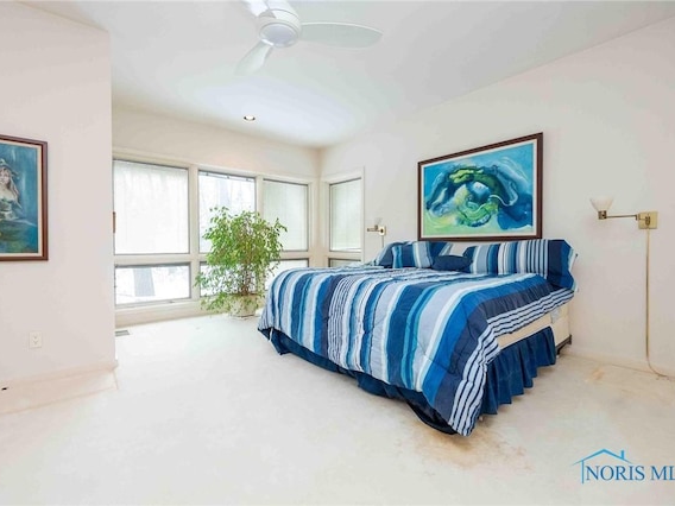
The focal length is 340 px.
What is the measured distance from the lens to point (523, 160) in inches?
124

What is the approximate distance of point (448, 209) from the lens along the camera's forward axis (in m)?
3.72

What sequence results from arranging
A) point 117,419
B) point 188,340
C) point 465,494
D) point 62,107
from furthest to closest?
point 188,340 > point 62,107 > point 117,419 > point 465,494

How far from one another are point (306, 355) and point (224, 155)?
3035 millimetres

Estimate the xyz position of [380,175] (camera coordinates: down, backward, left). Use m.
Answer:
(-1.04, -4.51, -0.57)

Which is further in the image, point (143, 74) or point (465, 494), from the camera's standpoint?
point (143, 74)

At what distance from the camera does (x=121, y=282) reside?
153 inches

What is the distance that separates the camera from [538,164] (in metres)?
3.06

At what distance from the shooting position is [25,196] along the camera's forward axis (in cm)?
214

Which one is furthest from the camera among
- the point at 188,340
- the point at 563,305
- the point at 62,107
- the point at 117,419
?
the point at 188,340

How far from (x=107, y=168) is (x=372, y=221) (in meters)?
3.10

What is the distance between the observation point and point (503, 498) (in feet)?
4.27

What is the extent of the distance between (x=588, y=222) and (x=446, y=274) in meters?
1.24

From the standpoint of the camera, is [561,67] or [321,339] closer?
[321,339]

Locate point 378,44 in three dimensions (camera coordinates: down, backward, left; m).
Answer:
(-1.61, -2.61, -0.31)

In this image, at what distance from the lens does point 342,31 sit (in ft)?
6.41

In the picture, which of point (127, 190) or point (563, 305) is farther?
point (127, 190)

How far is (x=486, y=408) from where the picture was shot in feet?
5.99

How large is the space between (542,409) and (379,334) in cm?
102

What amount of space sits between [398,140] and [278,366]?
10.1ft

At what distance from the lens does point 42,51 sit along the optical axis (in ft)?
7.16

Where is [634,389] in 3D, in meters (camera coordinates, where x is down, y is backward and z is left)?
(0.88, -2.25, -1.91)

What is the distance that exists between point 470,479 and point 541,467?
34cm
